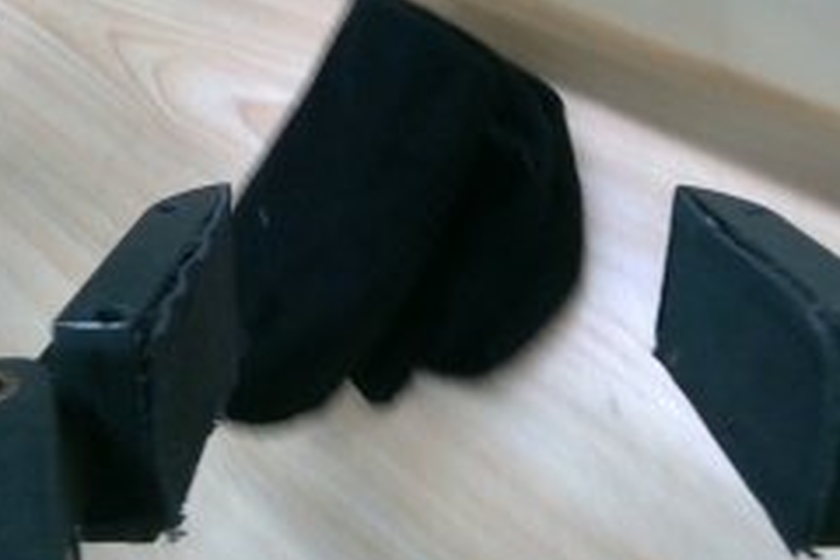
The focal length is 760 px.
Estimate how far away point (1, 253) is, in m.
0.250
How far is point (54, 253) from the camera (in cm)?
24.3
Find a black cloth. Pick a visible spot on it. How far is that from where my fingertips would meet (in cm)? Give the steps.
Where the fingertips would meet: pixel (443, 232), depth ≈ 11.2 cm
Black cloth: pixel (407, 211), depth ≈ 19.0 cm
Forward = object depth - fingertip depth = 19.0 - 11.2 = 7.8 cm
Right of the fingertips ≈ -0.3 cm
Down from the fingertips ≈ -0.1 cm
Total distance = √(forward² + right² + down²) = √(7.8² + (-0.3)² + (-0.1)²) = 7.8 cm
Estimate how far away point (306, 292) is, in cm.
19.1
